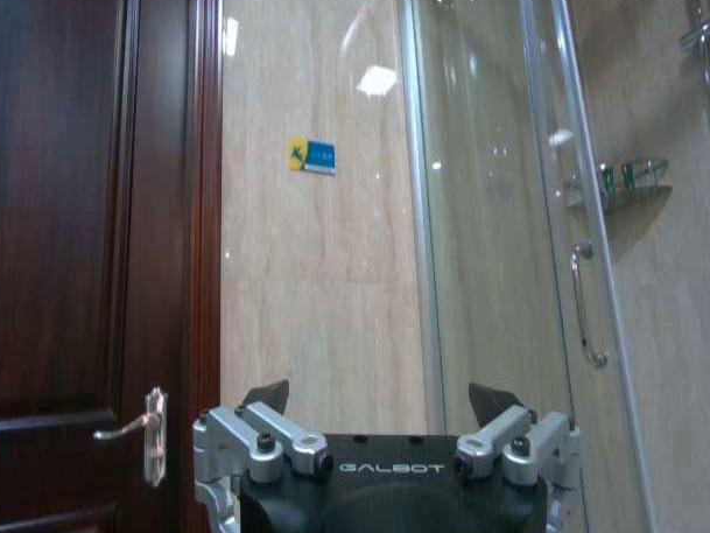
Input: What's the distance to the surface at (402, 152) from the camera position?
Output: 109.6 centimetres
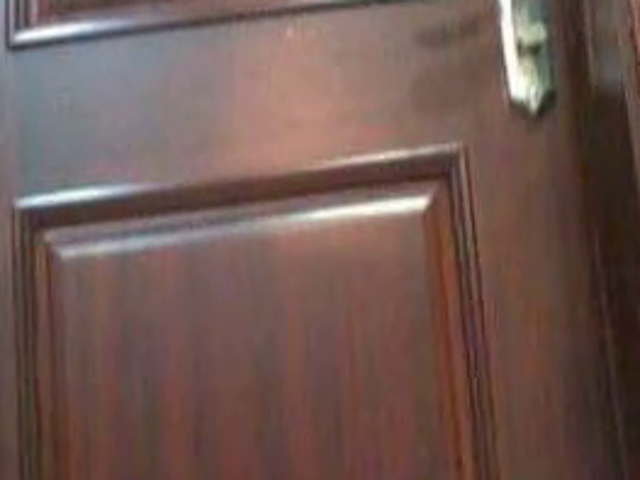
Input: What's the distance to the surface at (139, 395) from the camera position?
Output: 74.3 centimetres
